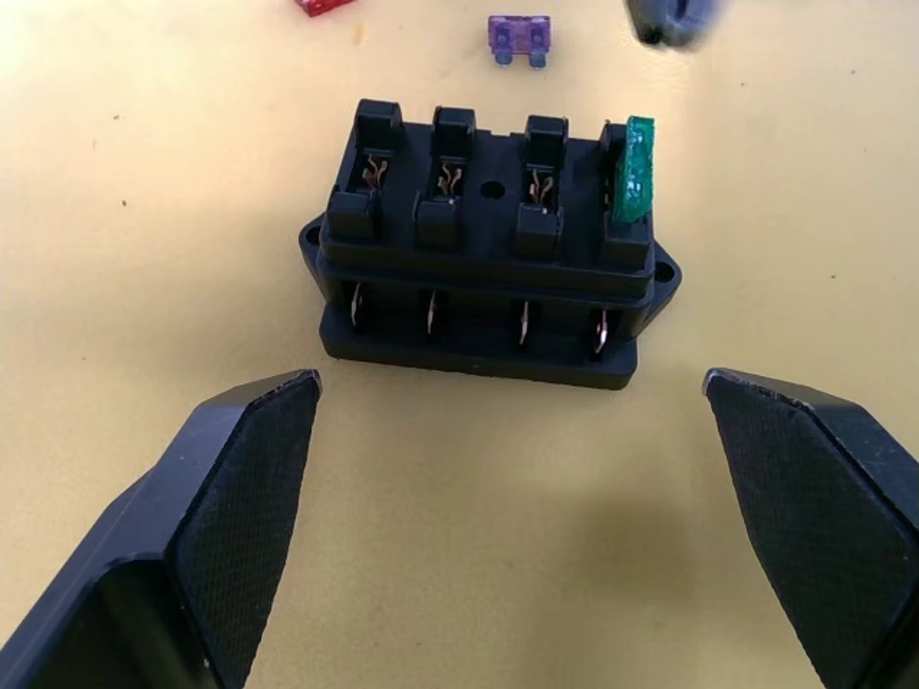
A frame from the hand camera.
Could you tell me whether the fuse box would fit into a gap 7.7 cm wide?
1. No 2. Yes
2. Yes
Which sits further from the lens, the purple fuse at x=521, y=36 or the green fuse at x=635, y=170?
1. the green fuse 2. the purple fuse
2. the purple fuse
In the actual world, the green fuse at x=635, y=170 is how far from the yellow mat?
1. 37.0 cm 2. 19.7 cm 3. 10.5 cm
3. 10.5 cm
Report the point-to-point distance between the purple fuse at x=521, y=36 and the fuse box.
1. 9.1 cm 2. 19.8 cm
1. 9.1 cm
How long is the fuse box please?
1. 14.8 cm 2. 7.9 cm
2. 7.9 cm
